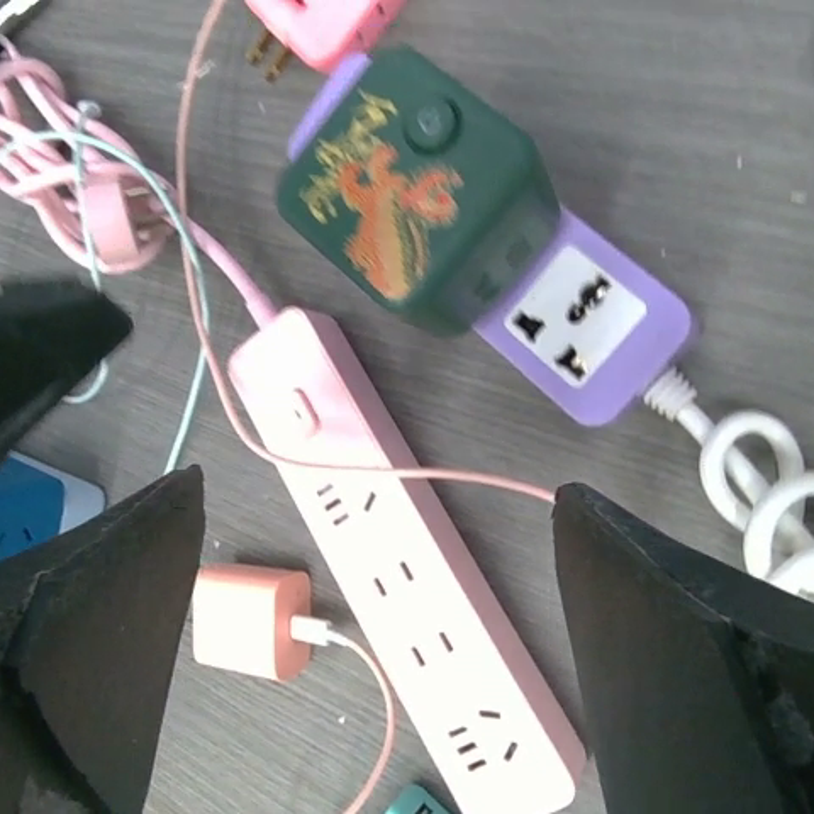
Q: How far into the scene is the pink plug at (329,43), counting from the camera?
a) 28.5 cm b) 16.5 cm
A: a
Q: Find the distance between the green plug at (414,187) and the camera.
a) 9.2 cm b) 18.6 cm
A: b
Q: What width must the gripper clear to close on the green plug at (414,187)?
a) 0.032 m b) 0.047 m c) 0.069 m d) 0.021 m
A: c
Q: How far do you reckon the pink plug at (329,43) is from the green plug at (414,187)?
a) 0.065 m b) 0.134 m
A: b
